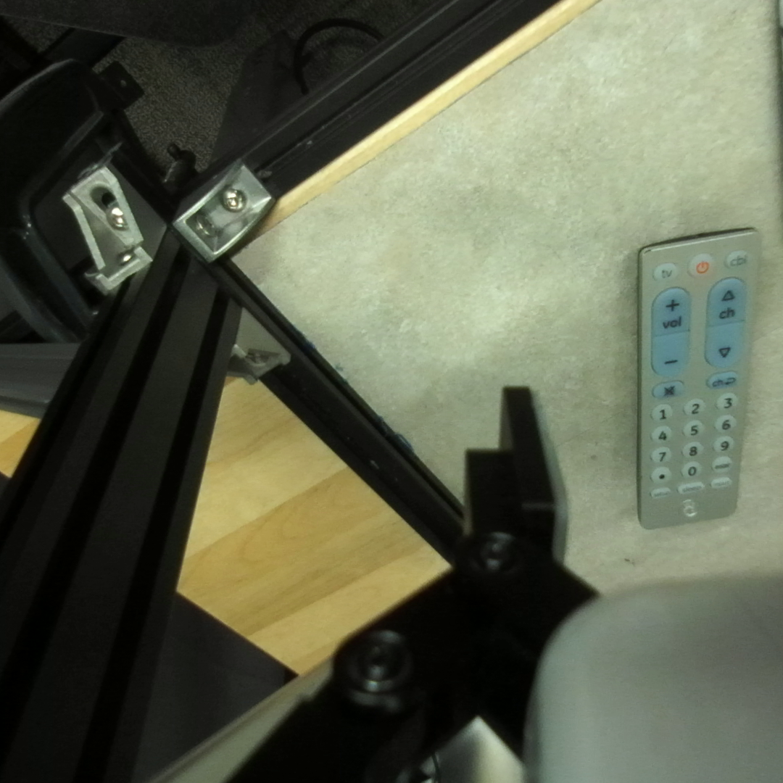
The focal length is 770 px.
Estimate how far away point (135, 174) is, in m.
0.268
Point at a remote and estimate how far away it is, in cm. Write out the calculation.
Position in the image: (696, 384)
Opposite edges: (638, 378), (748, 379)
Size in pixels = √((748 − 638)² + (379 − 378)²) = 110 px
Actual size ≈ 4.9 cm
Depth = focal length × actual size ÷ size in pixels = 770 × 4.9 ÷ 110 = 34.3 cm
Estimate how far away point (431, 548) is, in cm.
41.9
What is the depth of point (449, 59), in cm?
27.1
